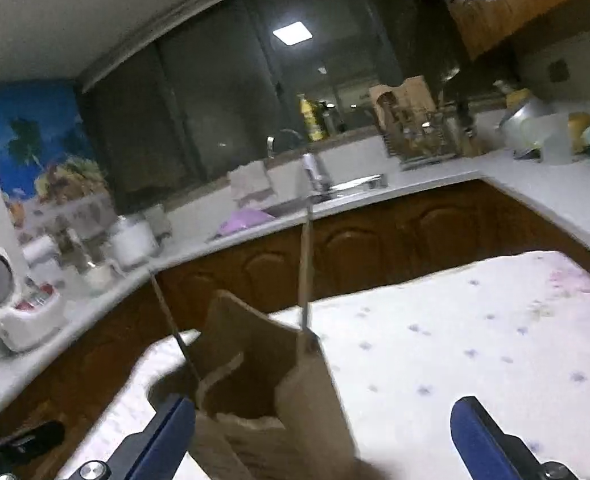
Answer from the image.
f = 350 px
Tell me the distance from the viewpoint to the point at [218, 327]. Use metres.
0.285m from the camera.
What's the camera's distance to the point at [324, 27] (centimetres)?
The camera is 174.2cm from the point at [324, 27].
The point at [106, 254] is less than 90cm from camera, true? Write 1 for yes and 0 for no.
0
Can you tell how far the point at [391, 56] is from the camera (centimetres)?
166.7cm or so.
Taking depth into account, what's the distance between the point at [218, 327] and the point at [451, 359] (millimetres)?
Around 264mm.
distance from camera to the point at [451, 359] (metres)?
Somewhere near 0.359m.
